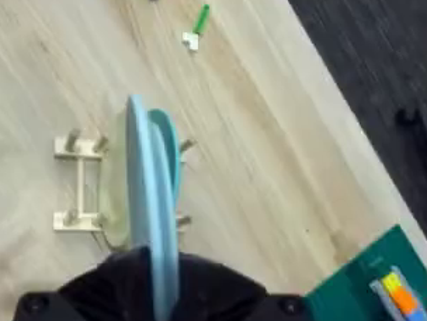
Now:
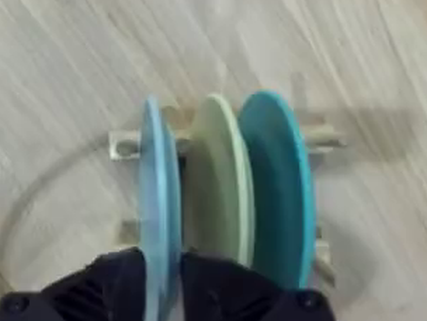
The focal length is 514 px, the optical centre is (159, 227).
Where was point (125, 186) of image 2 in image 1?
[62, 177]
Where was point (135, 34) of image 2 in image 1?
[72, 88]
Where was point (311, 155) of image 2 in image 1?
[175, 166]
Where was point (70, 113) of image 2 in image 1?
[29, 129]
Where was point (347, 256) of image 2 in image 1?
[199, 229]
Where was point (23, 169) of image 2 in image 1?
out of view
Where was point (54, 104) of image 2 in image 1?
[18, 123]
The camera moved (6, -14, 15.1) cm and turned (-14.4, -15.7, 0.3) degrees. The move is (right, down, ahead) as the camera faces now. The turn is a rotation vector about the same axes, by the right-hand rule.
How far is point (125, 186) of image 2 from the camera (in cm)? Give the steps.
Same point in image 1: (62, 177)
Lens distortion: small
Without the rotation = (62, 177) rotated by (14.4, 15.7, -0.3) degrees = (203, 41)
Shift in y = 41 − 186 = -145 px
Pixels from centre = 41 − 227 = -186 px
Depth = (focal length × move down − pixels from centre × move ahead) / shift = (514 × (-14) − (-186) × 15.1) / (-145) = (-7196 − (-2808.6)) / (-145) = -4387.4 / (-145) = 30.3 cm
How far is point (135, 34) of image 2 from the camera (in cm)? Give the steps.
Same point in image 1: (72, 88)
Lens distortion: small
Without the rotation = (72, 88) rotated by (14.4, 15.7, -0.3) degrees = (212, -63)
Shift in y = -63 − 34 = -97 px
Pixels from centre = -63 − 227 = -290 px
Depth = (focal length × move down − pixels from centre × move ahead) / shift = (514 × (-14) − (-290) × 15.1) / (-97) = (-7196 − (-4379)) / (-97) = -2817 / (-97) = 29.0 cm
